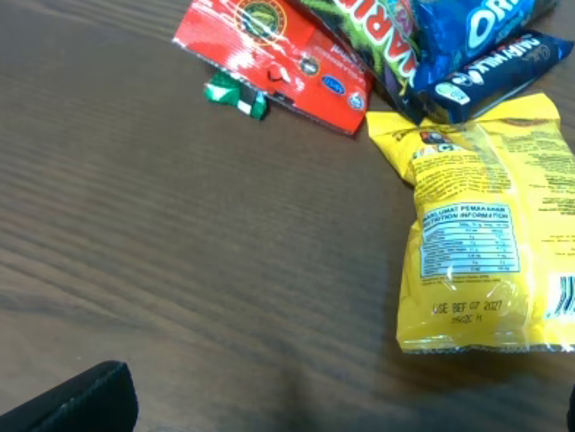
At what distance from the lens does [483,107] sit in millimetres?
265

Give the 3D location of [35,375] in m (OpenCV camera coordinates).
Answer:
(-0.100, 0.064, 0.204)

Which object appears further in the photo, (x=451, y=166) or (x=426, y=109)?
(x=426, y=109)

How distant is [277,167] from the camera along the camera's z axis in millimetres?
265

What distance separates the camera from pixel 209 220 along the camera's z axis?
0.246 m

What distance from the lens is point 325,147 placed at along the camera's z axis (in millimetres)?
273

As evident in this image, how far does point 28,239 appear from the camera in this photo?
0.793 feet

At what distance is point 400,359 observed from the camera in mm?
202

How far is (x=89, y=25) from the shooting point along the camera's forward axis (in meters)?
0.340

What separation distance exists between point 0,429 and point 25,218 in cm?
20.0

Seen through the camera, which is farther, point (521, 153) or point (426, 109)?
point (426, 109)

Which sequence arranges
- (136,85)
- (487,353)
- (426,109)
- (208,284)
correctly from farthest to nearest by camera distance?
1. (136,85)
2. (426,109)
3. (208,284)
4. (487,353)

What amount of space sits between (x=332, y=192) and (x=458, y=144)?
7.0 cm

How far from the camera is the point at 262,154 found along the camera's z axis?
10.67 inches

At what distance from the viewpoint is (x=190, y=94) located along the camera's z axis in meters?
0.300

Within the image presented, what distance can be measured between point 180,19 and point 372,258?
0.226m

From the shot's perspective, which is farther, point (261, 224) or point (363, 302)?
point (261, 224)

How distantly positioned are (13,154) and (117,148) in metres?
0.053

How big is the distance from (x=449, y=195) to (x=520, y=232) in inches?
1.32

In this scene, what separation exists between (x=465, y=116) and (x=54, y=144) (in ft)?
0.745

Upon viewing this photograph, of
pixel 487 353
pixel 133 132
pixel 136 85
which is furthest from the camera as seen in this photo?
pixel 136 85

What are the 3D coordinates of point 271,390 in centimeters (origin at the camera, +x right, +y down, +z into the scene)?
(-0.6, 7.2, 19.7)

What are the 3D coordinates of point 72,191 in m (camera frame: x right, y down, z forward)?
(-0.108, -0.013, 0.258)
